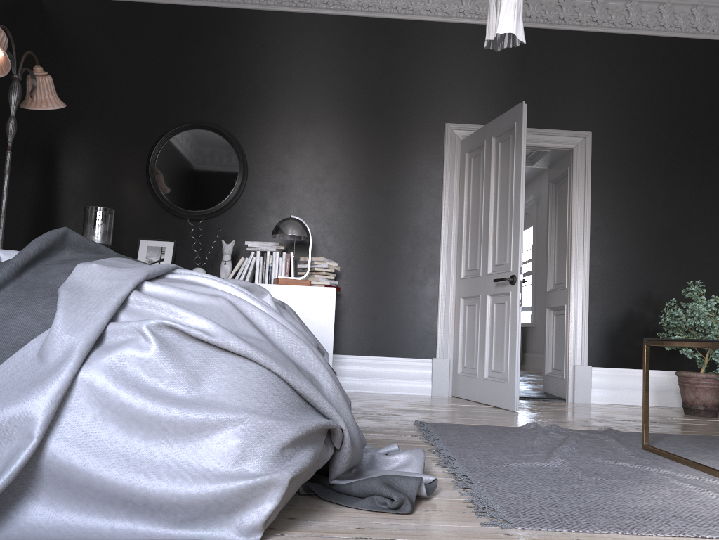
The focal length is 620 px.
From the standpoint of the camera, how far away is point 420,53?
5907 mm

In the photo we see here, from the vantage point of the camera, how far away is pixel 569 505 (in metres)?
1.97

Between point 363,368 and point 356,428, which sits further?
point 363,368

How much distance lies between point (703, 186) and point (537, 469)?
14.9 feet

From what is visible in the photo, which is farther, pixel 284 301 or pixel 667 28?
pixel 667 28

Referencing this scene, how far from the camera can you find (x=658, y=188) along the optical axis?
19.3ft

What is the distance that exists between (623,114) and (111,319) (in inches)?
219

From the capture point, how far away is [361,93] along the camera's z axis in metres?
5.85

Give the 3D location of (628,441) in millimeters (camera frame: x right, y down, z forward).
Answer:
(1468, 867, 3404)

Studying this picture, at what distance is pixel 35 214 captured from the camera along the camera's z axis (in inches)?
223

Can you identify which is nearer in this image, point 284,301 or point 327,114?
point 284,301

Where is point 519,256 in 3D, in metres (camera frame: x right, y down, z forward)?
(1.22, -0.20, 4.72)

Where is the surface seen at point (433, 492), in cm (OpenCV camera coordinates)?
(25, 70, 207)

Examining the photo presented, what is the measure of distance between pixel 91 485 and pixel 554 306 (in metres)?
5.37

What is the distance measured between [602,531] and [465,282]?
390 centimetres

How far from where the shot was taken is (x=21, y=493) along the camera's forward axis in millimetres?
1449

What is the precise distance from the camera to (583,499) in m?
2.05

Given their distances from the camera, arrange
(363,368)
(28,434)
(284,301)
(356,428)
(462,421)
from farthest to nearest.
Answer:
1. (363,368)
2. (284,301)
3. (462,421)
4. (356,428)
5. (28,434)

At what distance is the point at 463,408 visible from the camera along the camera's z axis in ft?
15.4

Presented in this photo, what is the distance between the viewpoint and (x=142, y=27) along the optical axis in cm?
583

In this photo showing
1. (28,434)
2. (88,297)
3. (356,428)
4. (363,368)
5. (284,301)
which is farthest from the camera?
(363,368)

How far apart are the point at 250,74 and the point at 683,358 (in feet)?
15.8

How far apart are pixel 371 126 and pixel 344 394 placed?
13.7ft
